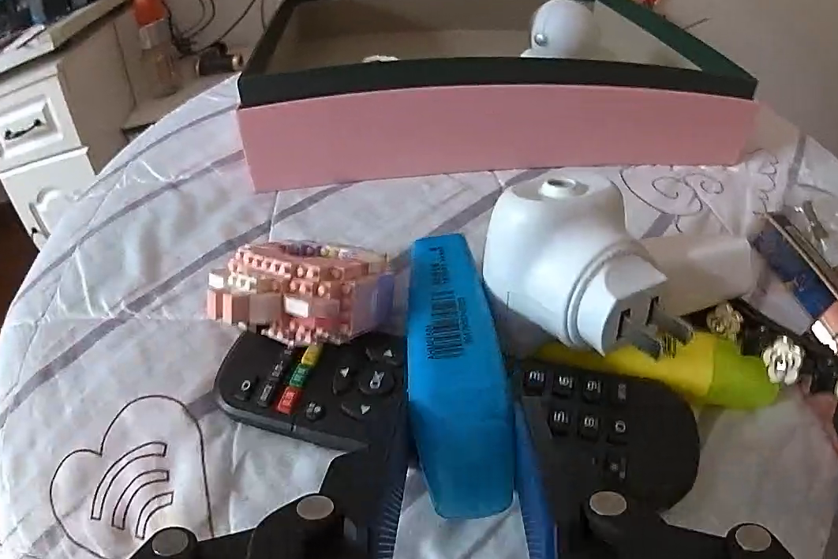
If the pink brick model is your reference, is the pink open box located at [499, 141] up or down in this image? Up
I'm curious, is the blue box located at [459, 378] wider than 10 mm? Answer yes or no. Yes
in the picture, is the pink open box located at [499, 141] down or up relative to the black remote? Up
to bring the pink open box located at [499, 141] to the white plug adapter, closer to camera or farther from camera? Closer
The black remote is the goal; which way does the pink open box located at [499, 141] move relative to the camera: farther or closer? Closer
